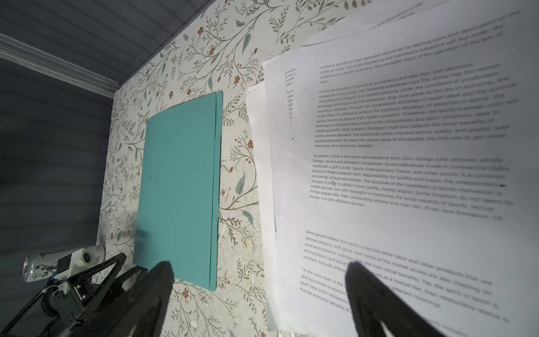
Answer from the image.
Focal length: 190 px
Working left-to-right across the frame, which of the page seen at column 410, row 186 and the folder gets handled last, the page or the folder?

the page

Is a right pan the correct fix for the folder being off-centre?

no

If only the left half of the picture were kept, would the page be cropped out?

yes

